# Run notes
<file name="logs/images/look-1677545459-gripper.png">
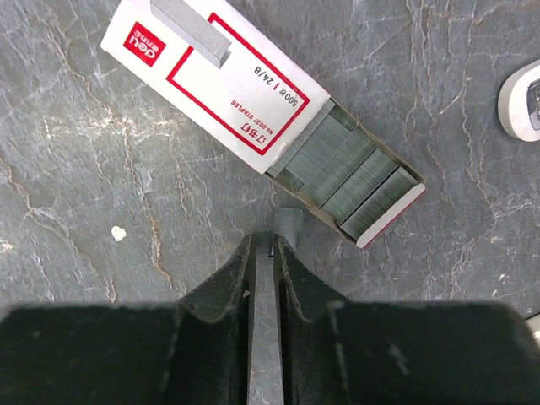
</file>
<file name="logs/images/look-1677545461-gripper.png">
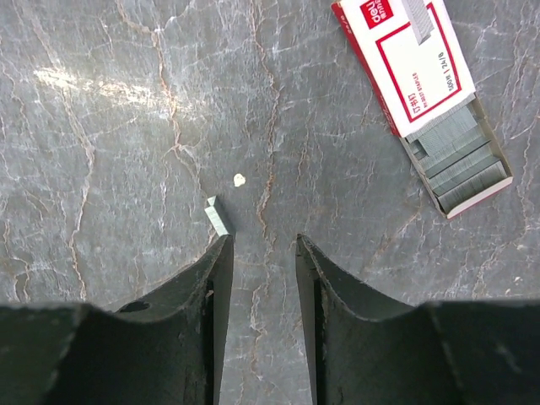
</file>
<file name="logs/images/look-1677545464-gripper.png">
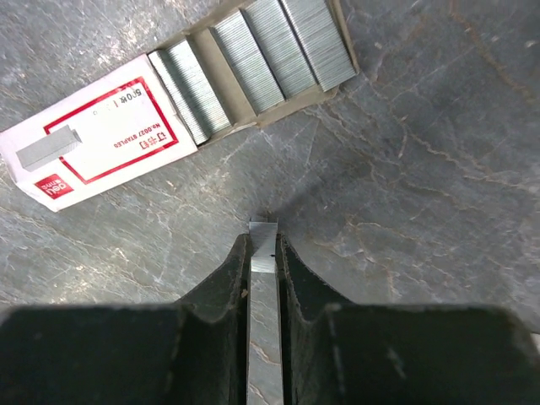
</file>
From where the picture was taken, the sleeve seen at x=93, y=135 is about 122 millimeters away.
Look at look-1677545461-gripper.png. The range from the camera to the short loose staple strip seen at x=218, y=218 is 173 millimeters.
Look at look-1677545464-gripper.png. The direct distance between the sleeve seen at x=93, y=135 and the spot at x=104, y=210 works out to 46 millimeters.
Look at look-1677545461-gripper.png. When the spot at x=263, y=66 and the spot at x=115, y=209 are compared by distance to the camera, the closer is the spot at x=263, y=66.
